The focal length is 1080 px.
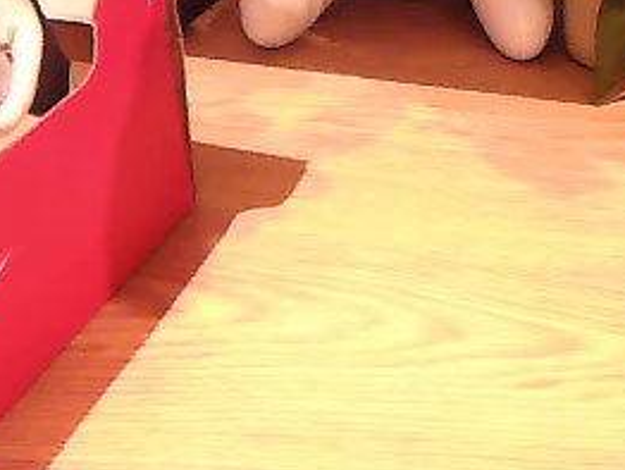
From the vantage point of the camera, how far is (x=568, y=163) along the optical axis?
0.449m

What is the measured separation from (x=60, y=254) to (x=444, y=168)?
6.94 inches

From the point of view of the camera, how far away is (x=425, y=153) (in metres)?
0.462

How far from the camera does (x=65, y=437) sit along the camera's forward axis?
323 mm

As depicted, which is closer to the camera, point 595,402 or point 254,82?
point 595,402

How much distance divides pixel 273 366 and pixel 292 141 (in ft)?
0.500

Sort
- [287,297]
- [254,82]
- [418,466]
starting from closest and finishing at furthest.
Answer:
[418,466] → [287,297] → [254,82]

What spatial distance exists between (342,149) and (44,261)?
0.173m

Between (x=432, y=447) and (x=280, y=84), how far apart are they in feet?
0.844

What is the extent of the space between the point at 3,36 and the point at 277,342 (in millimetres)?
124

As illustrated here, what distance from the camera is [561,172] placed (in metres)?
0.443

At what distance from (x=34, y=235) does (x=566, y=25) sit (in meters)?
0.311

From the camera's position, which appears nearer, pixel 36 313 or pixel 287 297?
pixel 36 313

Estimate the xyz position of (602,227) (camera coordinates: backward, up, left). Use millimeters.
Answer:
(-406, 3, -110)

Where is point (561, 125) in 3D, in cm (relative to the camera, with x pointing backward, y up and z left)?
(-47.9, 4.9, -11.1)

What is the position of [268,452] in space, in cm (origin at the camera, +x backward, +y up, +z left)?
(-31.2, -6.3, 1.3)

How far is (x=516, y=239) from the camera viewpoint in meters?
0.402

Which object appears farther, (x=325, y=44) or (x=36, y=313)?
(x=325, y=44)

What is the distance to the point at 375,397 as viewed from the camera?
330mm

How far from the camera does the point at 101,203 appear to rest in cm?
35.6

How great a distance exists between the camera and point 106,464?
1.025 ft

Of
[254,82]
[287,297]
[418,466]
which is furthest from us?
[254,82]

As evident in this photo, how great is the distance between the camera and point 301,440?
316 millimetres
